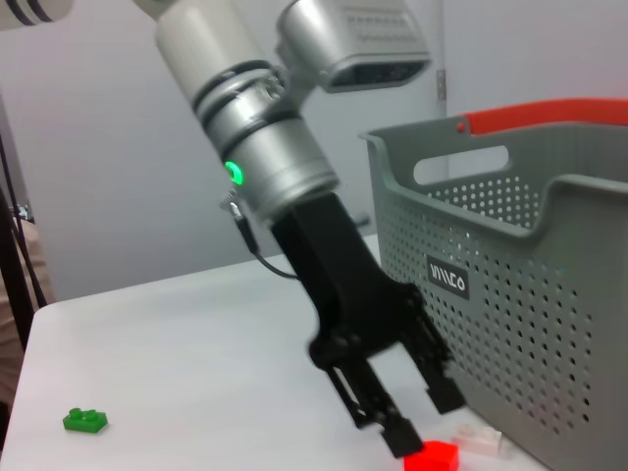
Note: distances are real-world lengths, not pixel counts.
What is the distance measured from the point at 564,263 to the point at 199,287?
21.43 inches

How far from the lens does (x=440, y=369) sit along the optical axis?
0.368m

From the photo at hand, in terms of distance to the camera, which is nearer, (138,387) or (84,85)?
(138,387)

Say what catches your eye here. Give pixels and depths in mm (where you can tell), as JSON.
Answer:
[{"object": "plain grey wall", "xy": [99, 148], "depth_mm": 888}, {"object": "green block", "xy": [85, 421], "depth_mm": 484}, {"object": "red block", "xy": [431, 457]}, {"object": "pale block", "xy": [478, 442], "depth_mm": 422}]

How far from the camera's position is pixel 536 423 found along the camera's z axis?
0.379 m

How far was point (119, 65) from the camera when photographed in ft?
2.825

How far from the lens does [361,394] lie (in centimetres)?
34.5

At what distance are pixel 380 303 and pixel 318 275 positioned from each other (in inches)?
1.59

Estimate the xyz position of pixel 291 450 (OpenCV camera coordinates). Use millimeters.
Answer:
(-20, 155, 436)

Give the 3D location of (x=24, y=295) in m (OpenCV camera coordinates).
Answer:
(-0.560, 0.109, 1.139)

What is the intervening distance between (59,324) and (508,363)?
53.3cm

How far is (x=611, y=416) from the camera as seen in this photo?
317mm

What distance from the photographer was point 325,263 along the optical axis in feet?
1.143

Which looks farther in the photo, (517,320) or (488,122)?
(488,122)

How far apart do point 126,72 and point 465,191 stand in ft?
1.737

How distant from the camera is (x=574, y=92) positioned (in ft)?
2.224

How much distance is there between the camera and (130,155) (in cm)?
89.8

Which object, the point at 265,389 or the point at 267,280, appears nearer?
the point at 265,389
